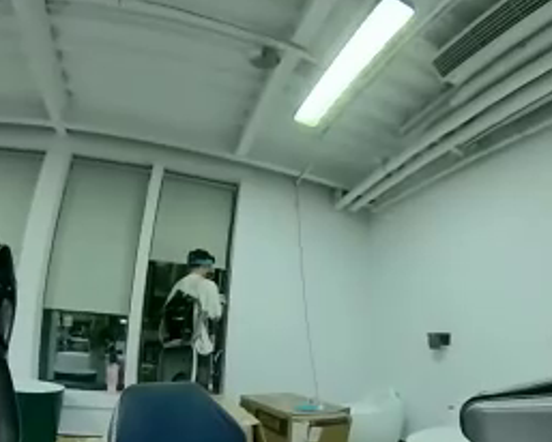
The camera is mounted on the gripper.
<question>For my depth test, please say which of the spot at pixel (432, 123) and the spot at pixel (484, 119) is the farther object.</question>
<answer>The spot at pixel (432, 123)</answer>
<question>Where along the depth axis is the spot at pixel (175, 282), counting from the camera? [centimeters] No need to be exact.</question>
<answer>311 centimetres</answer>
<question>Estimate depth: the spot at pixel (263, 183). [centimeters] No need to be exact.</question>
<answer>372 centimetres</answer>
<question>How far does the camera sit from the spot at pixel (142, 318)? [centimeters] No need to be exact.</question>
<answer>289 centimetres</answer>
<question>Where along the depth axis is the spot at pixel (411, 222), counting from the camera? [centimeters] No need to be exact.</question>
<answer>330 centimetres</answer>
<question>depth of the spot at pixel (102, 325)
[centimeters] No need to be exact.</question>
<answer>282 centimetres</answer>
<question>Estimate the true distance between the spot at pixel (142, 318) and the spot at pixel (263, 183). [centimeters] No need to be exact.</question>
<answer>187 centimetres</answer>
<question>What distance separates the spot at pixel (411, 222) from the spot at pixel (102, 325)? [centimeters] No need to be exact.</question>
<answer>322 centimetres</answer>
